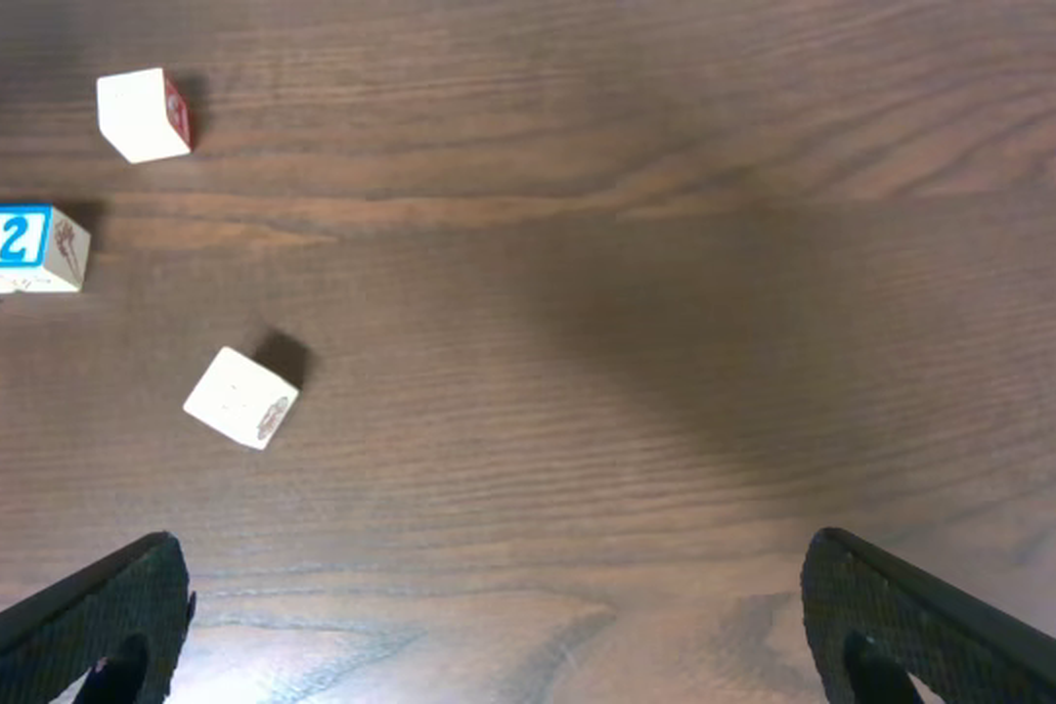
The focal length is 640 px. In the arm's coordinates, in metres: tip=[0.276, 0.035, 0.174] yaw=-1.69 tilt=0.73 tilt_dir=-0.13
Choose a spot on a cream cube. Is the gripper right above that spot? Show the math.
Cream cube: pixel (32, 243)
Going straight down, the gripper lands at: (479, 557)
Error right in the image: about -0.193 m
Error up in the image: about 0.127 m
Image right, in the arm's axes = (cos(yaw), sin(yaw)) = (cos(-1.69), sin(-1.69)) = (-0.119, -0.993)
Image up, in the arm's axes = (-sin(yaw), cos(yaw)) = (0.993, -0.119)
Move = error right * image right + error up * image up = -0.193 * (-0.119, -0.993) + 0.127 * (0.993, -0.119) = (0.149, 0.177) m
New position = tip + move = (0.276, 0.035) + (0.149, 0.177) = (0.425, 0.212) m
Length of the move = sqrt(0.149^2 + 0.177^2) = 0.231 m
Lined up (within 0.02 m)? 0.231 >= 0.02, so no
